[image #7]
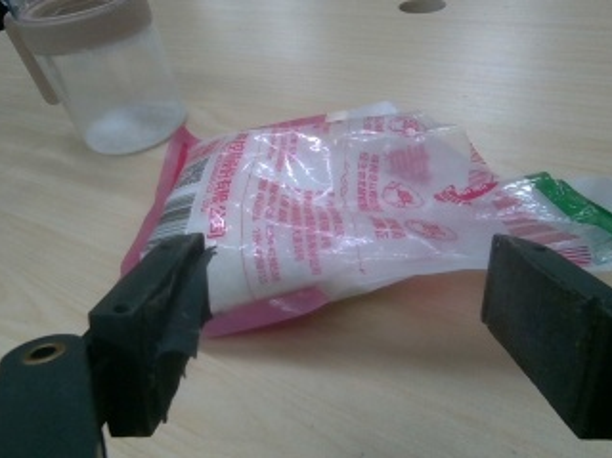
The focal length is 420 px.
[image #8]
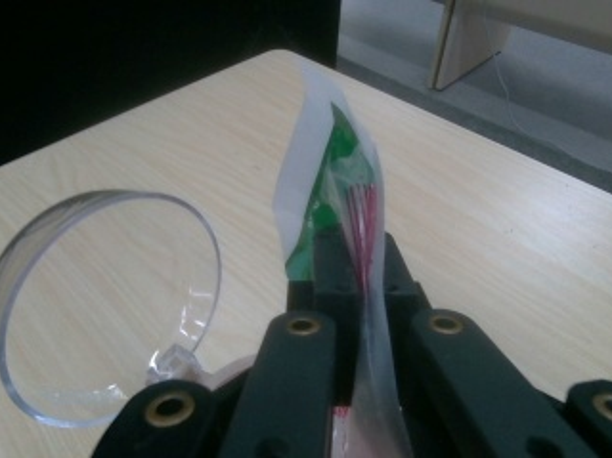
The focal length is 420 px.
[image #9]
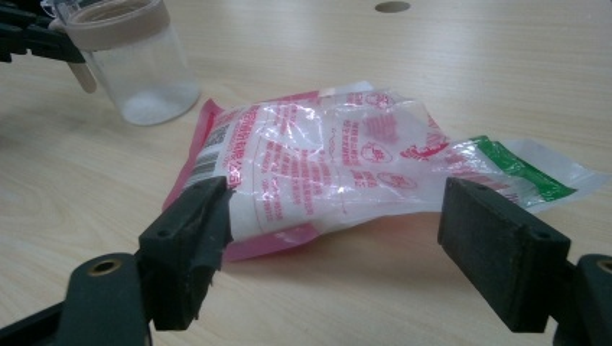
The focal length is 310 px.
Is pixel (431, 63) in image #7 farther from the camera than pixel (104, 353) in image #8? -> Yes
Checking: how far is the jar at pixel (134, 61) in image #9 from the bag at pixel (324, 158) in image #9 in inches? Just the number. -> 7
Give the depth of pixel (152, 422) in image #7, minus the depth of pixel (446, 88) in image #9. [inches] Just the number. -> -8
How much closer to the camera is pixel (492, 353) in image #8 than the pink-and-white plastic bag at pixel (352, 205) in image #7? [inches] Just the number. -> 5
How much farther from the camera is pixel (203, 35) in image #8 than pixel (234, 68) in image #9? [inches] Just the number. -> 21
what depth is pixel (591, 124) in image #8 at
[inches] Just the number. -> 62
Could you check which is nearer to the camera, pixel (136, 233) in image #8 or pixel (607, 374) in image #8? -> pixel (607, 374) in image #8
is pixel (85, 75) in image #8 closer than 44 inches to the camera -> Yes
